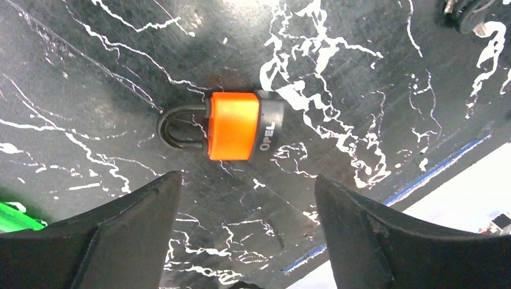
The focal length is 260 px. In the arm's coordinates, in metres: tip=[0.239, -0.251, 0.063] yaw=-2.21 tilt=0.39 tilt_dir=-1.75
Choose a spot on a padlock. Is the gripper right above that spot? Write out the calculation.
Padlock: pixel (243, 114)
Going straight down, the gripper lands at: (235, 155)
Gap right in the image ≈ 0.006 m
Gap up in the image ≈ 0.029 m
Image right, in the arm's axes = (cos(yaw), sin(yaw)) = (cos(-2.21), sin(-2.21)) = (-0.597, -0.803)
Image up, in the arm's axes = (-sin(yaw), cos(yaw)) = (0.803, -0.597)
Move = gap right × image right + gap up × image up = 0.006 × (-0.597, -0.803) + 0.029 × (0.803, -0.597) = (0.020, -0.022) m
New position = tip + move = (0.239, -0.251) + (0.020, -0.022) = (0.259, -0.273) m
Length of the move = √(0.020² + (-0.022)²) = 0.030 m
Lined up (within 0.02 m)? 0.030 ≥ 0.02, so no
